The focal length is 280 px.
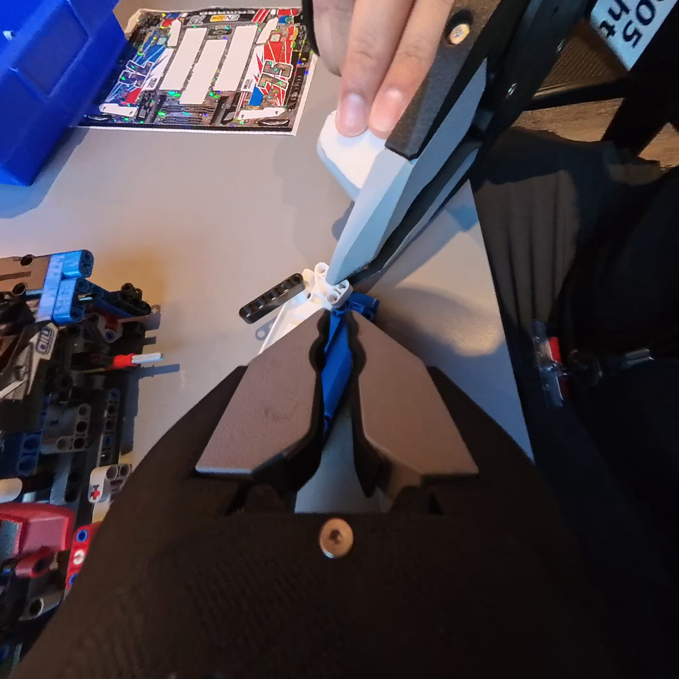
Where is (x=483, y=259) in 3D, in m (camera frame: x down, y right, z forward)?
(-0.049, 0.088, 0.174)

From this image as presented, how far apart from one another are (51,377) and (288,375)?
111 mm

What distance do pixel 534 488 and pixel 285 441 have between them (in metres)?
0.056

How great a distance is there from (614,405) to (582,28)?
1.008 ft

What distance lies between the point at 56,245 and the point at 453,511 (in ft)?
0.949

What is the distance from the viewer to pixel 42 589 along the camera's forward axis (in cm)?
12.2

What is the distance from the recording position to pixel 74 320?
133 millimetres

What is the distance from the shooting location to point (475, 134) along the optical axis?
5.67 inches

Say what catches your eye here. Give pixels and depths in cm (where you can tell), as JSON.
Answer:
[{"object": "black beam", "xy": [271, 297], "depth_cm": 14.9}, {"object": "white panel", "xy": [285, 326]}, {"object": "grey table", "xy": [202, 206], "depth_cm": 20.6}, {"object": "small white connector", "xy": [326, 290], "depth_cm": 15.5}, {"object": "sticker sheet", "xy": [206, 70], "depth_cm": 25.1}, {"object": "blue bin", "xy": [44, 80], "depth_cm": 21.0}]

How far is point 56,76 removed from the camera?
0.712 ft

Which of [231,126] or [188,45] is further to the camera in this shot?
[188,45]

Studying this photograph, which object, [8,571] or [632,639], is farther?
[632,639]

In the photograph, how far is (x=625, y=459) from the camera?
0.636 ft

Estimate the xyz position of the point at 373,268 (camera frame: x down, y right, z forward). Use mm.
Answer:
(-38, 19, 154)

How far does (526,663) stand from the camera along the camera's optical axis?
0.124 ft

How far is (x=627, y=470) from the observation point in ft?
0.639

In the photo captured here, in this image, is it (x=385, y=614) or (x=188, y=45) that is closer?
(x=385, y=614)

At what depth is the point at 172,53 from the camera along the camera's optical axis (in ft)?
0.863
